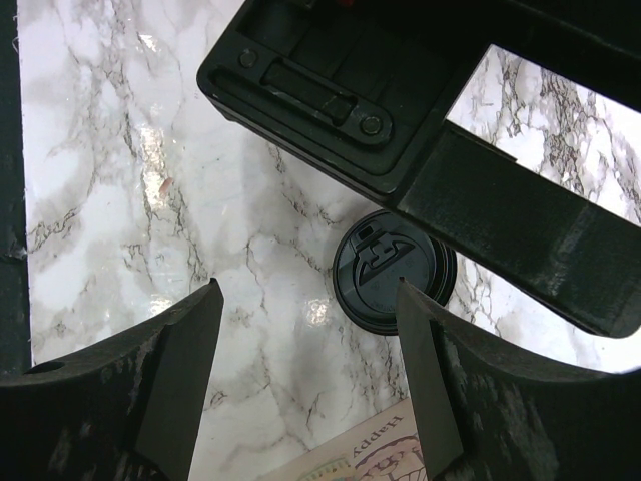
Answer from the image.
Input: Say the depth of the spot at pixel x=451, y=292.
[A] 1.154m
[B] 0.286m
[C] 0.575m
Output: B
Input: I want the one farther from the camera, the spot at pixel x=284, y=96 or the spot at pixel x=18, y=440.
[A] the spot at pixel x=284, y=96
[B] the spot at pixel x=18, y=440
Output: A
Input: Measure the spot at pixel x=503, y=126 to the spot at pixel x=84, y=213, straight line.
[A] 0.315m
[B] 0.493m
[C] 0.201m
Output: A
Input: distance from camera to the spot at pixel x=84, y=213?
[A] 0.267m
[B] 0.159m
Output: A
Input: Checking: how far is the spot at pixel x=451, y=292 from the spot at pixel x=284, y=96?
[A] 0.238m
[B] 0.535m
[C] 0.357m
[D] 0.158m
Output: A
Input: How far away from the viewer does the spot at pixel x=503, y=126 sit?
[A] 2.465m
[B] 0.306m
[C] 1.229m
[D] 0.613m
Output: B
